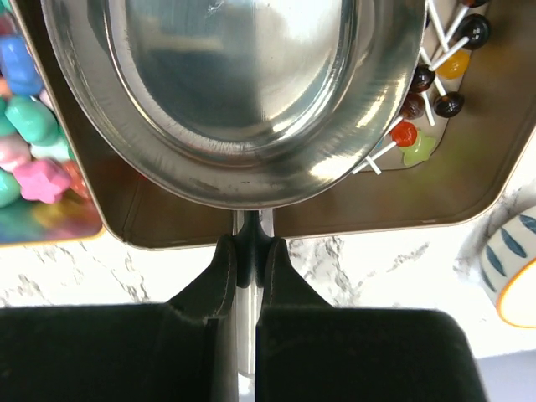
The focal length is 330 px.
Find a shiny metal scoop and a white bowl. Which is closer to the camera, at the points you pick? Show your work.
Shiny metal scoop: at (244, 104), depth ~ 13.4 cm
White bowl: at (508, 255), depth ~ 22.1 cm
Compare the depths: 13.4 < 22.1
Closer: shiny metal scoop
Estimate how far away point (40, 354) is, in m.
0.031
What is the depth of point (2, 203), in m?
0.169
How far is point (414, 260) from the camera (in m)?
0.271
